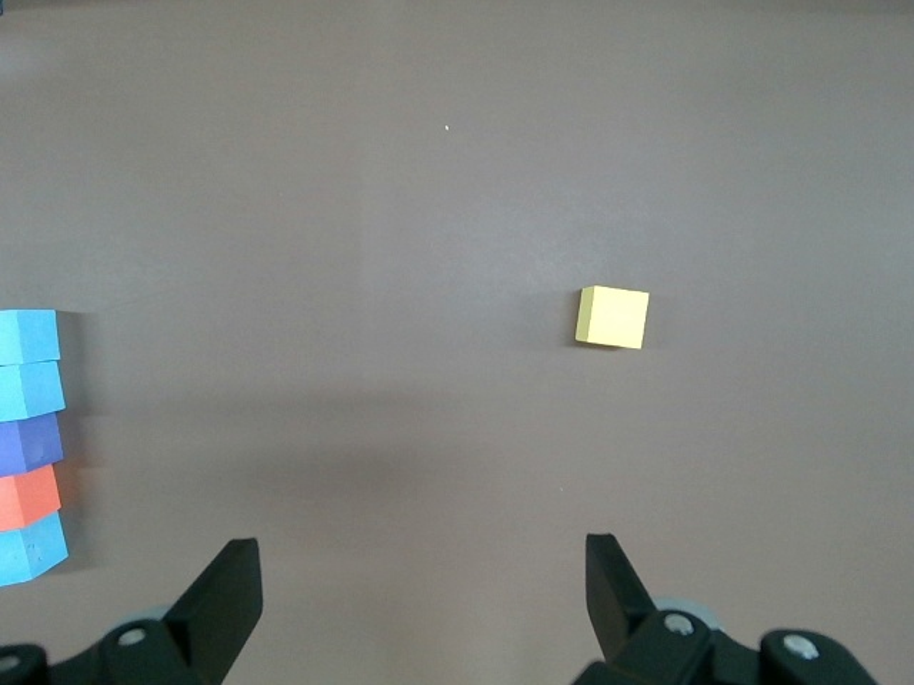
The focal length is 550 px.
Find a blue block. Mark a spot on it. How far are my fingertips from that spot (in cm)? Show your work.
Where the fingertips would meet: pixel (424, 545), depth: about 16.4 cm
Blue block: pixel (30, 386), depth: about 59.9 cm
Forward = object depth - fingertip depth = 59.9 - 16.4 = 43.5 cm
Right of the fingertips: about -45.9 cm
Down from the fingertips: about -1.5 cm
Straight-line distance = sqrt(forward^2 + right^2 + down^2) = sqrt(43.5^2 + (-45.9)^2 + (-1.5)^2) = 63.3 cm
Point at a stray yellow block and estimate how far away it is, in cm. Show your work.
Position in the image: (610, 314)
Edges: (608, 344), (616, 289)
Size in the image = sqrt((616 - 608)^2 + (344 - 289)^2) = 56 px
Actual size: about 6.0 cm
Depth = focal length * actual size / size in the image = 550 * 6.0 / 56 = 58.9 cm
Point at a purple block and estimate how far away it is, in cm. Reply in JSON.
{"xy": [30, 441], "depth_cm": 60.6}
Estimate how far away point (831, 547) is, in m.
0.68
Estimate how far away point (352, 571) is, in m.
0.67
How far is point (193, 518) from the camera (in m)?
0.67
